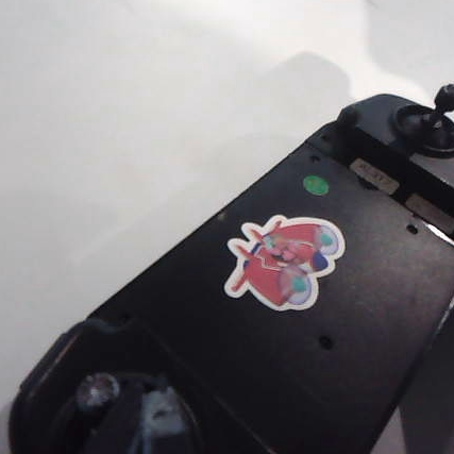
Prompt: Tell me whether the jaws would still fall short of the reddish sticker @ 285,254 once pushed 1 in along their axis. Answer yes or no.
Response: yes

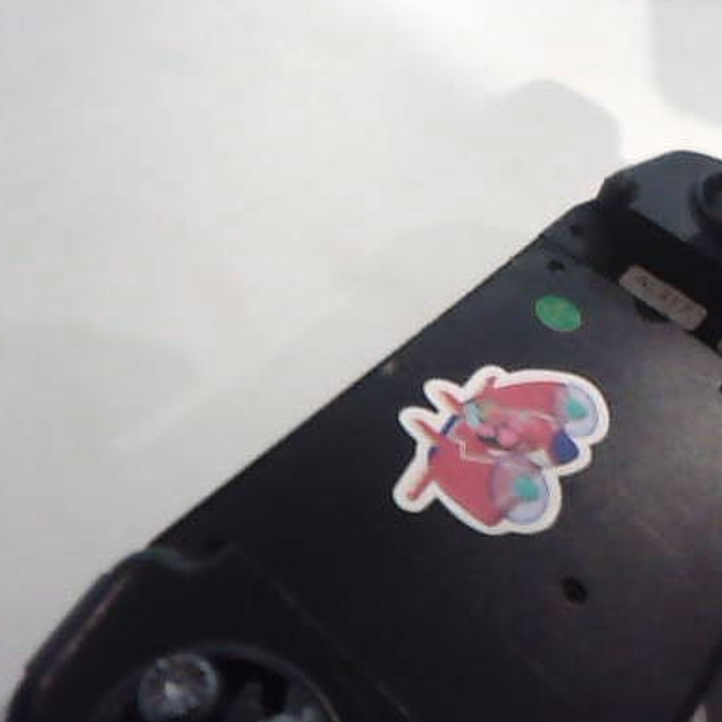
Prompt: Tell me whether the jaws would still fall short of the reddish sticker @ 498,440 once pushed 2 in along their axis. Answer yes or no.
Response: yes

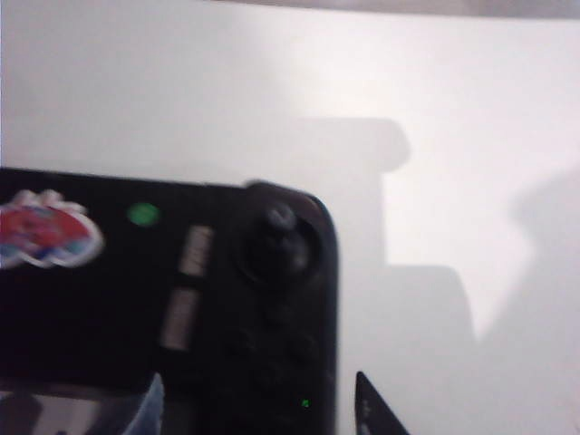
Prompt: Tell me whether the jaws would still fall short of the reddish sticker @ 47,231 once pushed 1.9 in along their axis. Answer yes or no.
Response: yes

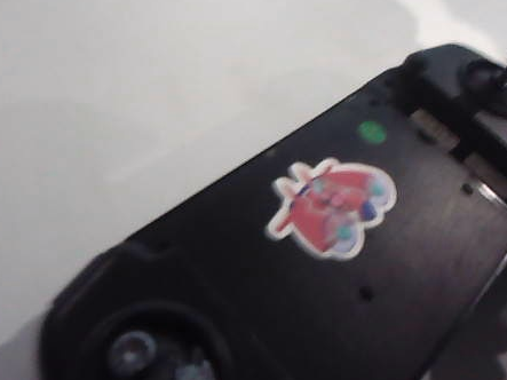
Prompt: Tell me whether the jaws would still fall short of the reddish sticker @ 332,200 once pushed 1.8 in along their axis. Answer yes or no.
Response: yes

